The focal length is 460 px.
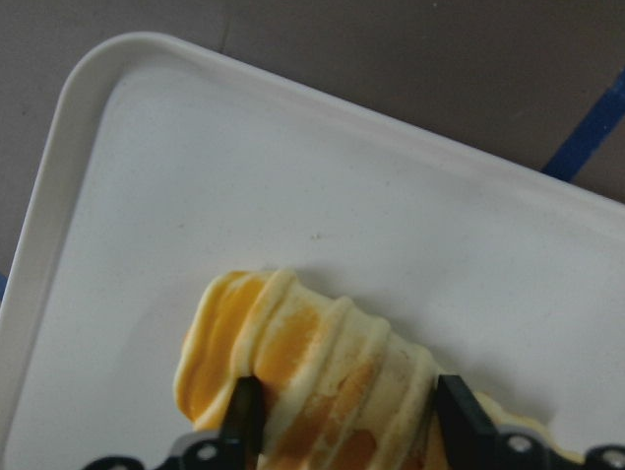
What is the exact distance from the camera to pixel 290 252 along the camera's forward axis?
16.9 centimetres

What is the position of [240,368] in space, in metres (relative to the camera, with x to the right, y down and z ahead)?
(-0.022, 0.040, 0.137)

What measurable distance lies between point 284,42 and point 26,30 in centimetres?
10.2

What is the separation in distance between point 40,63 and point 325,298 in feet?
0.47

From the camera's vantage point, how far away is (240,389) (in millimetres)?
142

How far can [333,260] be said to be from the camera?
16.7cm

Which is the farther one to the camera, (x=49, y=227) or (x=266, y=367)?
(x=49, y=227)

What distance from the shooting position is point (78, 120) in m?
0.17

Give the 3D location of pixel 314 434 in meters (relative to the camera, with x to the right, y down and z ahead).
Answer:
(0.001, 0.058, 0.134)

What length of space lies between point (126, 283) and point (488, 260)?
0.14 m

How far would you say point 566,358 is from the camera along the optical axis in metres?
0.16

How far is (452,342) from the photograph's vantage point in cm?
16.3

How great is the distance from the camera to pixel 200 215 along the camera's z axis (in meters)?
0.17

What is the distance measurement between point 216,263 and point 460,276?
3.53 inches

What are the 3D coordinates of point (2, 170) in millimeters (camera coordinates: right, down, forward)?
(-125, -26, 183)

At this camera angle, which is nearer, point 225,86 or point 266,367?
point 266,367

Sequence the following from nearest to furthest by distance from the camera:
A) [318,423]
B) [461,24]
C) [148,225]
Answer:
[318,423] < [461,24] < [148,225]

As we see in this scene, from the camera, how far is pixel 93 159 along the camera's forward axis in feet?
0.58

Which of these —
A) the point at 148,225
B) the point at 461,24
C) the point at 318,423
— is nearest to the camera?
the point at 318,423

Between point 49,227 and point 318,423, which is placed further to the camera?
point 49,227

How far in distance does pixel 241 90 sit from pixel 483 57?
0.277ft

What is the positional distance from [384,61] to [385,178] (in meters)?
0.04

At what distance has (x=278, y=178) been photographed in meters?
0.17
